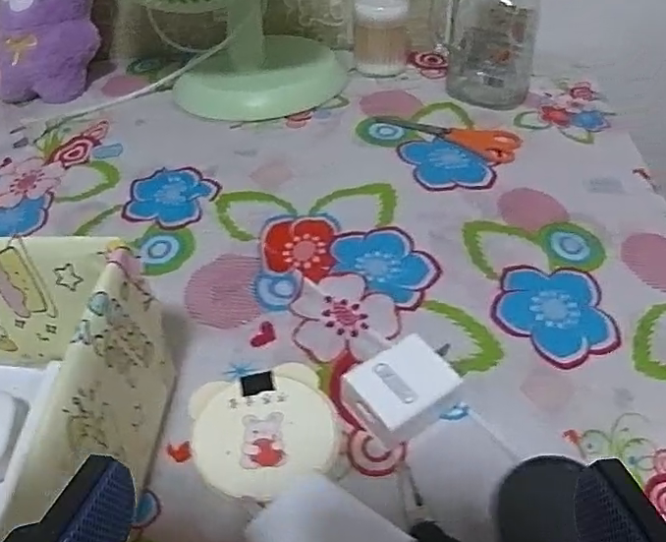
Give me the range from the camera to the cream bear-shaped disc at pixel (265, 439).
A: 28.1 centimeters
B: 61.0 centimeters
A
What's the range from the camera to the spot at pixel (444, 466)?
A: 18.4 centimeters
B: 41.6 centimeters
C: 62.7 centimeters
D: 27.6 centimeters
D
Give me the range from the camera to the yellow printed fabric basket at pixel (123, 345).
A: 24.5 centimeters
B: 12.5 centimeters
A
